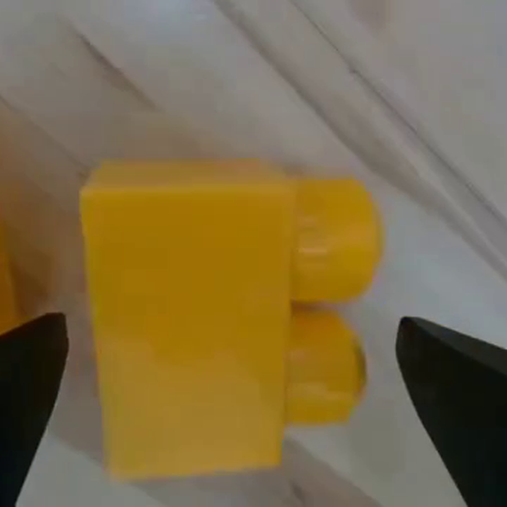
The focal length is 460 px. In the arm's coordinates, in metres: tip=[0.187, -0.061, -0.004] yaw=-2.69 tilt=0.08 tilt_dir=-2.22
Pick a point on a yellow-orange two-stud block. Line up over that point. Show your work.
Yellow-orange two-stud block: pixel (224, 240)
Going straight down, the gripper lands at: (235, 333)
Error right in the image ≈ -0.006 m
Error up in the image ≈ 0.029 m
Image right, in the arm's axes = (cos(yaw), sin(yaw)) = (cos(-2.69), sin(-2.69)) = (-0.900, -0.436)
Image up, in the arm's axes = (-sin(yaw), cos(yaw)) = (0.436, -0.900)
Move = error right × image right + error up × image up = -0.006 × (-0.900, -0.436) + 0.029 × (0.436, -0.900) = (0.018, -0.023) m
New position = tip + move = (0.187, -0.061) + (0.018, -0.023) = (0.205, -0.084) m
Distance to move = √(0.018² + (-0.023)²) = 0.029 m
Lined up already (within 0.02 m)? 0.029 ≥ 0.02, so no
